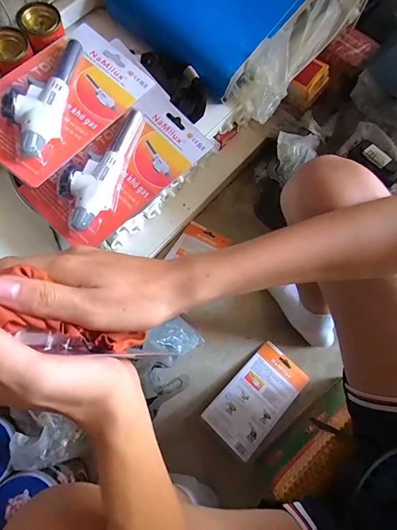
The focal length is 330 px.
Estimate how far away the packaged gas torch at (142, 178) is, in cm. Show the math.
Edges: (50, 223), (184, 116)
Actual size ≈ 21.1 cm
Size in pixels = sqrt((184 - 50)^2 + (223 - 116)^2) = 171 px
Distance = focal length * actual size / size in pixels = 330 * 21.1 / 171 = 40.7 cm
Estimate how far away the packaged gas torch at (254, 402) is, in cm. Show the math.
Edges: (292, 361), (222, 440)
Actual size ≈ 22.2 cm
Size in pixels = sqrt((292 - 222)^2 + (440 - 361)^2) = 106 px
Distance = focal length * actual size / size in pixels = 330 * 22.2 / 106 = 69.1 cm
